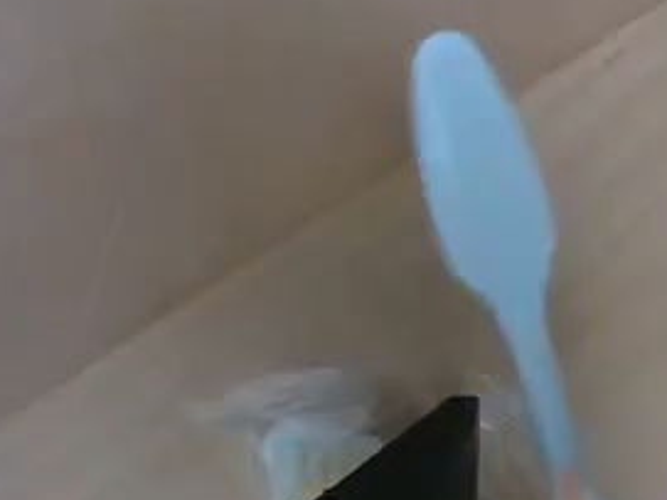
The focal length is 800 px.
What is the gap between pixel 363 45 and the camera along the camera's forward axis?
3.92 inches

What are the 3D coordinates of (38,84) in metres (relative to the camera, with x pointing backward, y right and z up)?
(-0.096, -0.031, 0.018)

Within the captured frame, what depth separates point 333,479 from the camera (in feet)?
0.359

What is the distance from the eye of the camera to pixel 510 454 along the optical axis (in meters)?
0.112

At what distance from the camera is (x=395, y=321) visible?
0.348 ft

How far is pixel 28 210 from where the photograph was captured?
3.88 inches

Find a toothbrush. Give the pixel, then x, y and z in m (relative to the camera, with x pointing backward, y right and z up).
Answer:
(513, 311), at (-0.108, 0.025, -0.008)

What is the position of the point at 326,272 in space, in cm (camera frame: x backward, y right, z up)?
(-10.4, -0.1, -0.3)

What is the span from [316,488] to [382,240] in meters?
0.035

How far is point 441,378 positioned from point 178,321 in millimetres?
35

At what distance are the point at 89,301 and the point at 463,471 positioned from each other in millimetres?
48

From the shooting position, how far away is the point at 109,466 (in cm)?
10.5

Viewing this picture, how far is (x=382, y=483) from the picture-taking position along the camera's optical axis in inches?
3.02

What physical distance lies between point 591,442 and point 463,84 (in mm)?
56

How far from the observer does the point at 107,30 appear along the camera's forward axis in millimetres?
96
